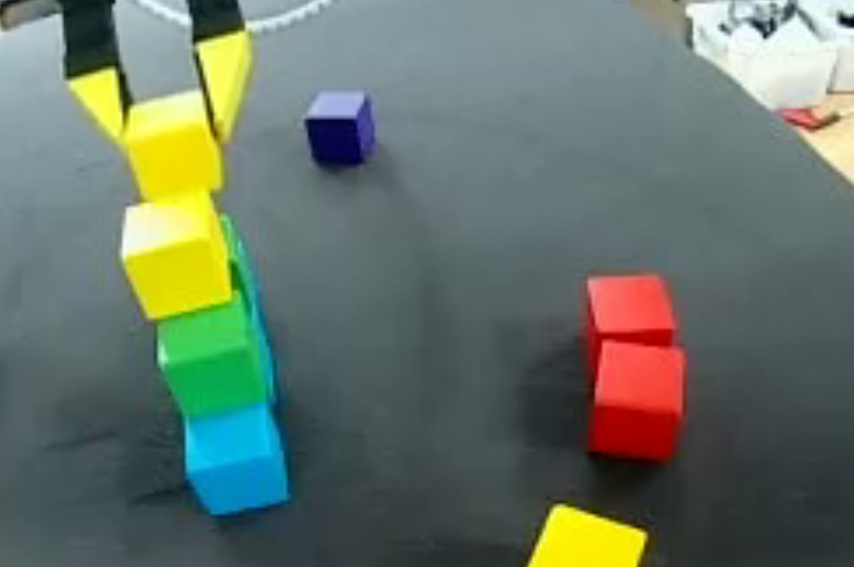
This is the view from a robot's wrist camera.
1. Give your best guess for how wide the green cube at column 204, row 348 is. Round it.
approximately 3cm
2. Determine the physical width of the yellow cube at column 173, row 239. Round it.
approximately 3cm
